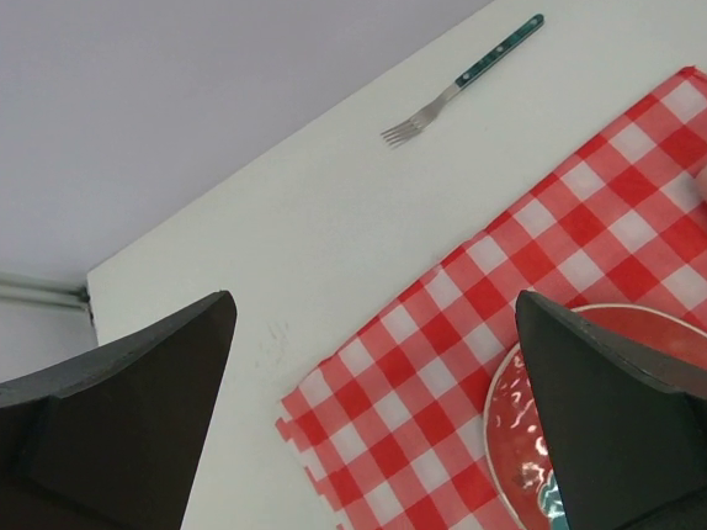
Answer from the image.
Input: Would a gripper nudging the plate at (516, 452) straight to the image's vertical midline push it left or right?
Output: left
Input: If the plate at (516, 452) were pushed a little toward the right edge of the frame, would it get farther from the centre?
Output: yes
